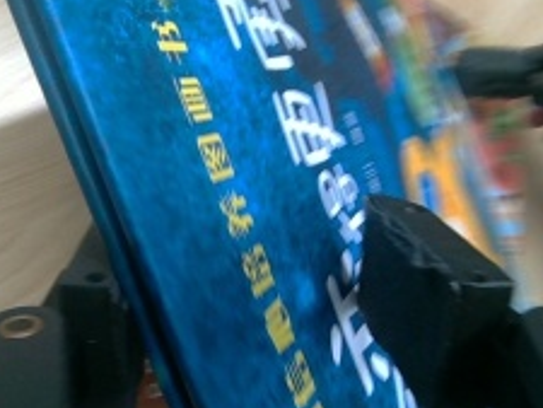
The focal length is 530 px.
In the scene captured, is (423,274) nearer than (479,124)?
Yes

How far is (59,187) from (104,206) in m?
0.141

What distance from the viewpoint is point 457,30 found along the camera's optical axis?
35.6 centimetres

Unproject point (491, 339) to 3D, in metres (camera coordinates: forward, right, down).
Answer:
(0.080, 0.032, 0.020)

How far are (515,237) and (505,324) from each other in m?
0.332

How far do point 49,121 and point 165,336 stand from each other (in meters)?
0.158

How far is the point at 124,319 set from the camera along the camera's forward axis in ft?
0.238

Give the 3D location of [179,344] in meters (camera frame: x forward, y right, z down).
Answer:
(0.075, -0.014, 0.021)

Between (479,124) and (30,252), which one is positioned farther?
(479,124)

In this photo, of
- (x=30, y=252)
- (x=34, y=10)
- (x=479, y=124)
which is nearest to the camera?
(x=34, y=10)

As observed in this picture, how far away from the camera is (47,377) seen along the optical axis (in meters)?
0.059

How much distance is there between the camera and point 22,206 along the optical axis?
192mm

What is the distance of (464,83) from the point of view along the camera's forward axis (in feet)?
1.041

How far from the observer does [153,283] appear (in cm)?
7.5

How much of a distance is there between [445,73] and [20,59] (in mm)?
228

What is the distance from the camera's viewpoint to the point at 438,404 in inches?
3.27

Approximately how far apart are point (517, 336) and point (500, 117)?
33.5cm

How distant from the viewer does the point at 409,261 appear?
90 millimetres

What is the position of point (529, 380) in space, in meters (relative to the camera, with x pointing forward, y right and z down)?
(0.071, 0.033, 0.023)

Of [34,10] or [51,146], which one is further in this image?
[51,146]

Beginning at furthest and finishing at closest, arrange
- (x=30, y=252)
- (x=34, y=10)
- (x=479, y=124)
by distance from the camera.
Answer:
(x=479, y=124) → (x=30, y=252) → (x=34, y=10)

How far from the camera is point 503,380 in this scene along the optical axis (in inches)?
3.08
